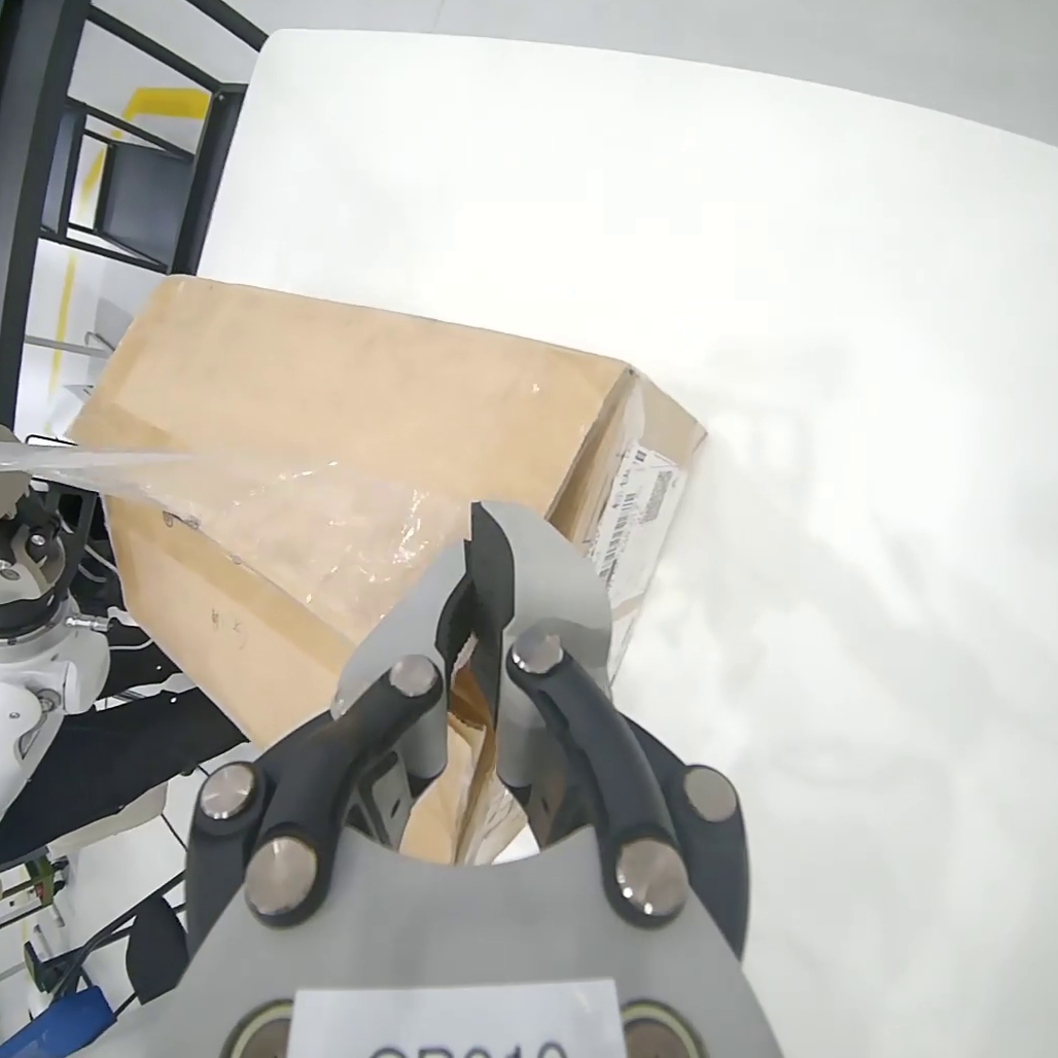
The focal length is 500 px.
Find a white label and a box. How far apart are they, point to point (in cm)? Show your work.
White label: pixel (538, 1018), depth ≈ 4.5 cm
Box: pixel (368, 425), depth ≈ 19.3 cm
Offset in the image plane ≈ 9.6 cm
Depth offset = 19.3 - 4.5 = 14.8 cm
Distance = √(offset in the image plane² + depth offset²) = √(9.6² + 14.8²) = 17.6 cm
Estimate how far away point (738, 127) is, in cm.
26.0
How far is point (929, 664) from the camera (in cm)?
23.8
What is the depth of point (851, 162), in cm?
23.5
